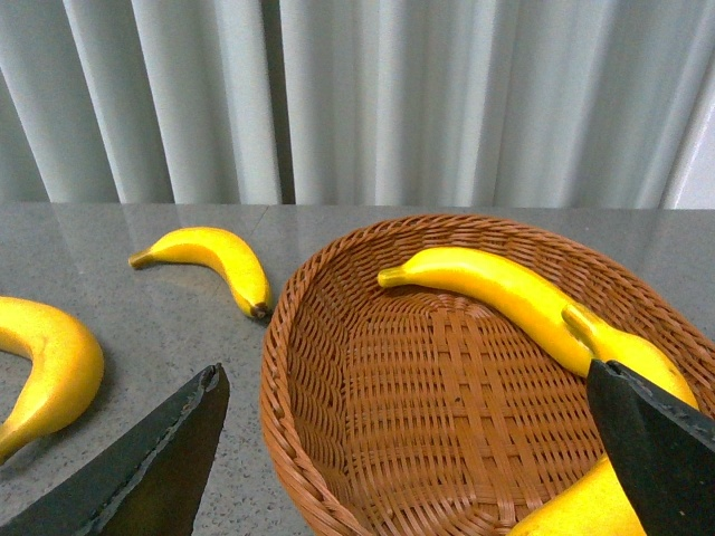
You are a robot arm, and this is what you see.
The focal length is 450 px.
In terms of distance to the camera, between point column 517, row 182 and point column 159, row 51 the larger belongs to point column 517, row 182.
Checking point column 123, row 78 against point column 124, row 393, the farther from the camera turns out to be point column 123, row 78.
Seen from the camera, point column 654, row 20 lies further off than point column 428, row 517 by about 11.9 inches.
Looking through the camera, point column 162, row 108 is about 22.5 inches away.
